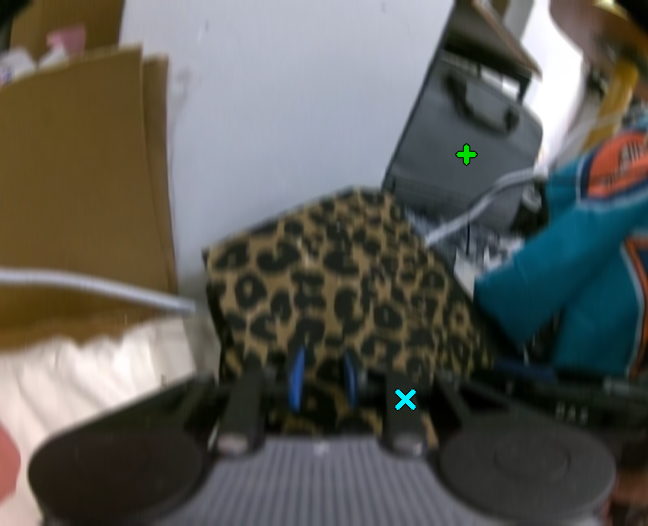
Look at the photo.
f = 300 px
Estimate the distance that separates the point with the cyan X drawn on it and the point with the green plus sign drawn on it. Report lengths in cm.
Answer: 52.9 centimetres
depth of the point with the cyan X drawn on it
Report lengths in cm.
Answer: 7.9 centimetres
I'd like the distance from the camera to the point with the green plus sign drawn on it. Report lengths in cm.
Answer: 46.1 centimetres
